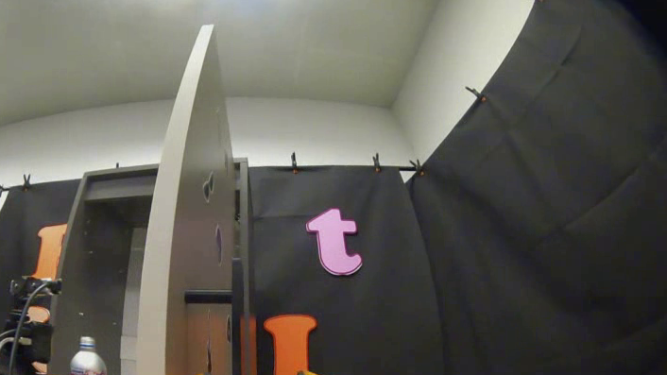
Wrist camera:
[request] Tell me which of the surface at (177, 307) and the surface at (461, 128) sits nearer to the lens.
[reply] surface at (177, 307)
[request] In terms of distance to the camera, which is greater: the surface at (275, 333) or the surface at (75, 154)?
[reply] surface at (75, 154)
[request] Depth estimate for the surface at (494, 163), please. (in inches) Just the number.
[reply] 34.0
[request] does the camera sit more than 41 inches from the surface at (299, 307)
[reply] no
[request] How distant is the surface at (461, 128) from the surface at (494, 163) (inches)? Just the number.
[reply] 8.5
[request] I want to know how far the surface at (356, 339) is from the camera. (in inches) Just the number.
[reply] 31.7
